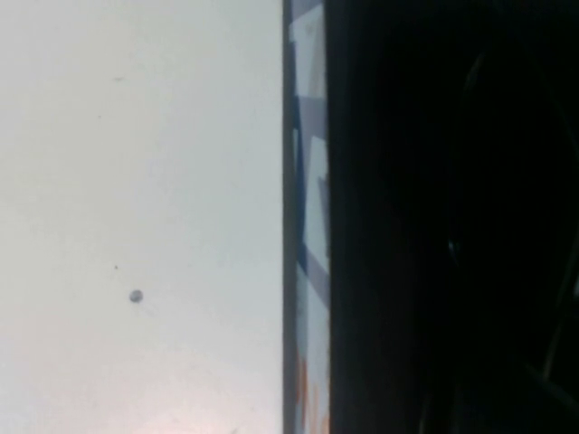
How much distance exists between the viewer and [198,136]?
5.16 inches

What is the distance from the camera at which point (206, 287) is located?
0.458ft

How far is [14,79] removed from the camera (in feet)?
0.40

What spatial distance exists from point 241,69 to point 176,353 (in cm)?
7.3

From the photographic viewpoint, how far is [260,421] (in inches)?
5.89

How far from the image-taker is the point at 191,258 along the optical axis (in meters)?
0.14

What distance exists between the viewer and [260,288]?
142 millimetres

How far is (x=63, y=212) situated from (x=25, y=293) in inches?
0.87

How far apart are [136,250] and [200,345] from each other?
0.03 m

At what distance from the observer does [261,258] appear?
0.14 meters

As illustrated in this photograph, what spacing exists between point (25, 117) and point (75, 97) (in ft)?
0.04

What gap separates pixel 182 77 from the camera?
0.13m

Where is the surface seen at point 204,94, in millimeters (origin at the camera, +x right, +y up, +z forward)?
(-20, 32, 129)

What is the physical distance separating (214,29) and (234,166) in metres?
0.03

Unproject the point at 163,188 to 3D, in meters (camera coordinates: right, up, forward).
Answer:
(-0.030, 0.010, 0.133)

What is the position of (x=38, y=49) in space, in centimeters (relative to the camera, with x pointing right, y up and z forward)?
(-5.5, 4.0, 12.2)

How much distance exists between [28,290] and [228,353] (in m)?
0.05

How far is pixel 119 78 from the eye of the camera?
12.6 cm
